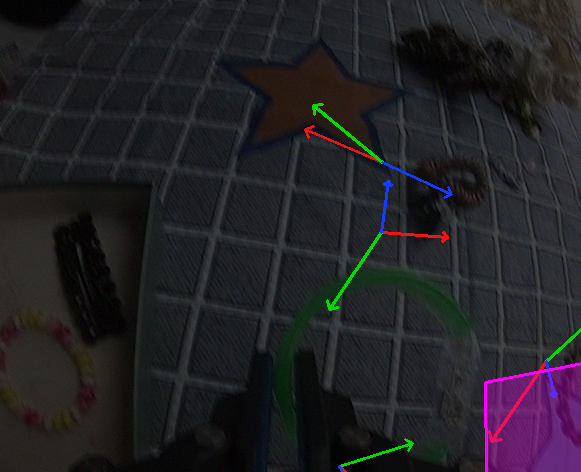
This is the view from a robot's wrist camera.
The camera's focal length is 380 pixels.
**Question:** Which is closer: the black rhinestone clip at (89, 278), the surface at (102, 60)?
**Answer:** black rhinestone clip at (89, 278)

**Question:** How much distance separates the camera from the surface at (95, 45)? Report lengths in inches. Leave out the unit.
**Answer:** 11.1

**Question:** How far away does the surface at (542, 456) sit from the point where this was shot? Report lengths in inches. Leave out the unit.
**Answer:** 7.6

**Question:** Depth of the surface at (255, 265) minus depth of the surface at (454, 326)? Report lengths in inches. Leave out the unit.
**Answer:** 3.5

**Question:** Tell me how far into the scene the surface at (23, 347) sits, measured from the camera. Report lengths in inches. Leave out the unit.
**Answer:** 7.0

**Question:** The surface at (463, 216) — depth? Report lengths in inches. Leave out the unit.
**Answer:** 10.4

